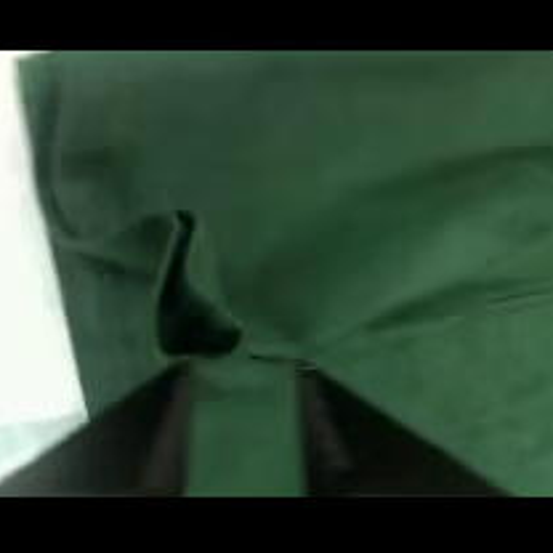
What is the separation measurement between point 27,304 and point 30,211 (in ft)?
0.101

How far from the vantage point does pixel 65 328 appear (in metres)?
0.211

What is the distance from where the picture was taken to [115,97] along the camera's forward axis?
19.9cm

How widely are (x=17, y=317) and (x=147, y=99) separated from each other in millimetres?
82

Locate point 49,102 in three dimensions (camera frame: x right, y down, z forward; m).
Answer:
(-0.069, -0.053, 0.192)

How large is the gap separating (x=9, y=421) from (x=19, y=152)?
90 millimetres

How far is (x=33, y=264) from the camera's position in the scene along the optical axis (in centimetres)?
20.2

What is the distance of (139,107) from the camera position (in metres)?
0.202

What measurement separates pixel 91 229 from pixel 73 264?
13 mm

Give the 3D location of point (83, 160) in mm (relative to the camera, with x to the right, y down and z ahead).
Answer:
(-61, -37, 201)

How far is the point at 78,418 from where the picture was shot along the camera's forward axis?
0.728ft

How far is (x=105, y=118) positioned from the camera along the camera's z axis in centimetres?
20.0

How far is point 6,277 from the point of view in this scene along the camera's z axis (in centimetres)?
20.0

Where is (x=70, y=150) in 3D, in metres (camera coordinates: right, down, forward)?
(-0.065, -0.040, 0.198)

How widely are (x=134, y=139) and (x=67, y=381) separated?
0.279ft

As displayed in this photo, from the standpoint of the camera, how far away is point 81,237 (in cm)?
20.3

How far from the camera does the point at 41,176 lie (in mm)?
196
